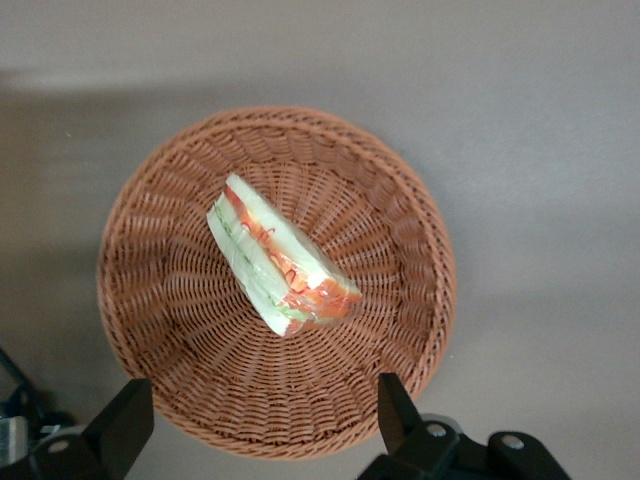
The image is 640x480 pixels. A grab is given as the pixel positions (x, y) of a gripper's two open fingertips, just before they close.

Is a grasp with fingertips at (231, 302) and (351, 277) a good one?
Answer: Yes

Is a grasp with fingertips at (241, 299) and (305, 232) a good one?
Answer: Yes

